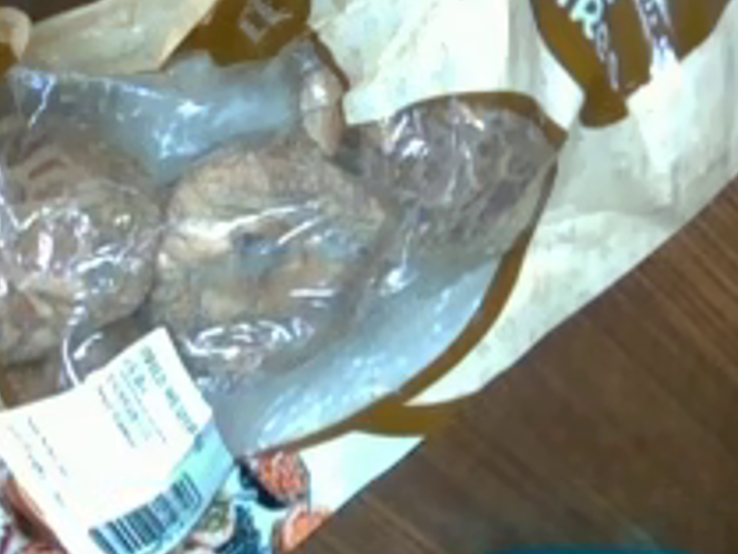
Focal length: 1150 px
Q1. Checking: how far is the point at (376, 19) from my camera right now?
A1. 211 mm

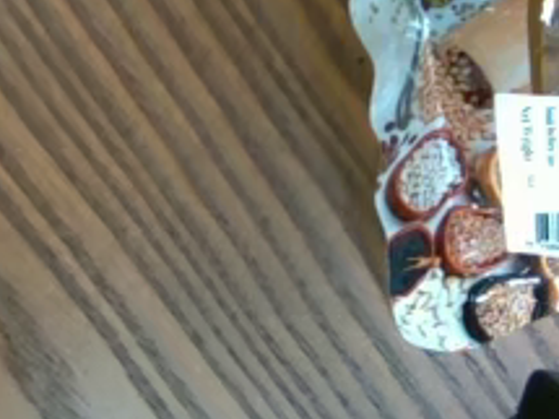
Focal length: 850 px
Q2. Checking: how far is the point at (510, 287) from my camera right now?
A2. 212 mm

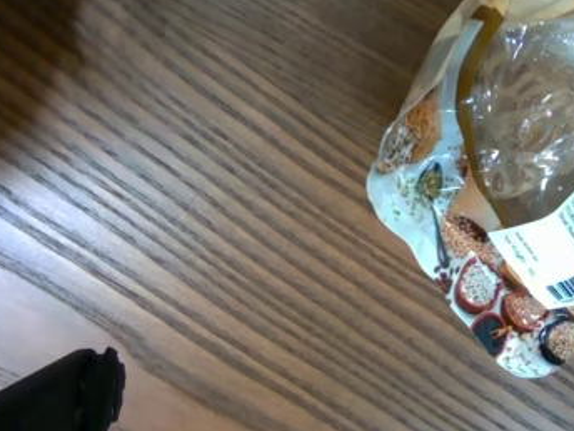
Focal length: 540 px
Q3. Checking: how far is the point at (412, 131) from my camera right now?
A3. 148 mm

